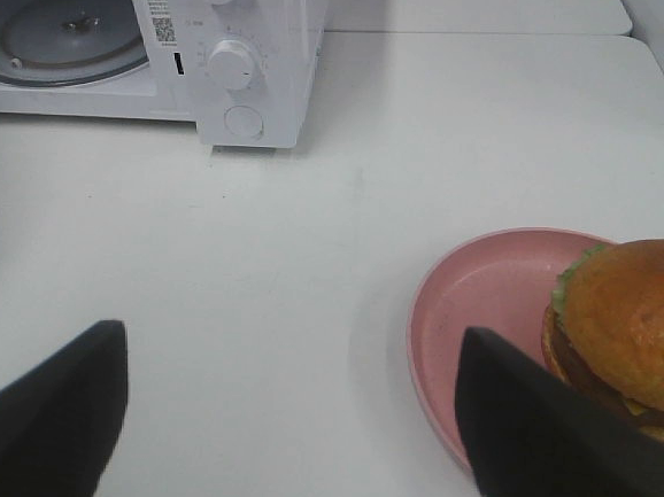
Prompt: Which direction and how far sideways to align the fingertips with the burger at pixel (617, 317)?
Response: That's 167 millimeters to the right.

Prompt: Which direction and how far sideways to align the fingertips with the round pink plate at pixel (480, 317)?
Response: That's 133 millimeters to the right.

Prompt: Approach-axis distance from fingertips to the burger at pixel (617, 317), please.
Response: Roughly 155 millimeters.

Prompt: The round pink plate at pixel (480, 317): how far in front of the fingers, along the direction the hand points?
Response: The round pink plate at pixel (480, 317): 247 millimeters.

